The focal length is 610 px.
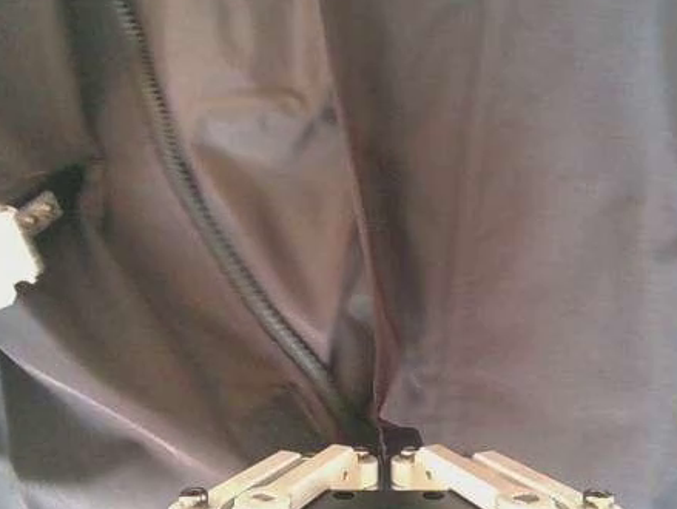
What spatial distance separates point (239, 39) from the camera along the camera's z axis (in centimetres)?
23.2

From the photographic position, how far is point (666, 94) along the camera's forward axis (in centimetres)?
20.9

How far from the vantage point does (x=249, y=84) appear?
230 millimetres

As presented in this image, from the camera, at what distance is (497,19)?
0.700 ft

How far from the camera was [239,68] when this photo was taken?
0.759ft

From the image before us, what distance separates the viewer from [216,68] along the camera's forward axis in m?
0.23

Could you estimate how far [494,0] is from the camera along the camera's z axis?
213 mm

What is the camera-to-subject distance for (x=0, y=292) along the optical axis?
210 millimetres
